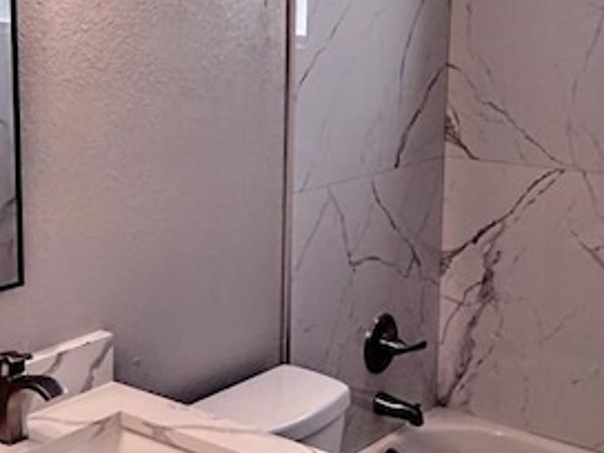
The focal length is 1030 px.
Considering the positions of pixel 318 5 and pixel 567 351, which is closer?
pixel 318 5

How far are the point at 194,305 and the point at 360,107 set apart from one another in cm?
76

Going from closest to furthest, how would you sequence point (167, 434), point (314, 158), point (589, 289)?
point (167, 434) → point (314, 158) → point (589, 289)

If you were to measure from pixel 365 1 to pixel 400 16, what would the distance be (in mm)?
186

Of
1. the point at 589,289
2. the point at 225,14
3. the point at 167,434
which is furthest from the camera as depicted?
the point at 589,289

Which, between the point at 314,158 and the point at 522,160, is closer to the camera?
the point at 314,158

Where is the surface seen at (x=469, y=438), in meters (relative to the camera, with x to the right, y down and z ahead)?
(0.48, 0.61, 3.09)

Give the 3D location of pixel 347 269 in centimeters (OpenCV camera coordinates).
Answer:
(11, 11, 268)

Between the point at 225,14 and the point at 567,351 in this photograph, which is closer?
the point at 225,14

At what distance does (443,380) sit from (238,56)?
1457 millimetres

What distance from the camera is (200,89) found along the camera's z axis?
6.75 feet

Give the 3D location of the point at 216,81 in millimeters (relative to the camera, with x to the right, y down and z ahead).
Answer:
(-177, -300, 2095)

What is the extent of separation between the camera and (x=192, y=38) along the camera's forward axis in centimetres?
200

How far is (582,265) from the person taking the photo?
9.55 ft

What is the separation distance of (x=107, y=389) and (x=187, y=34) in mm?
700

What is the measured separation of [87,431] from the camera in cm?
173

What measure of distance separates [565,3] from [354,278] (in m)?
0.93

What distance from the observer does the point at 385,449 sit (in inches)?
114

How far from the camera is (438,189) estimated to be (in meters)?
3.05

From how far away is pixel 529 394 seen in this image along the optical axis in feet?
10.1

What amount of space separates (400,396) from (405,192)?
599mm

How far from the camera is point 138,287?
2.01 metres

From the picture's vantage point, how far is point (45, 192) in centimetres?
177
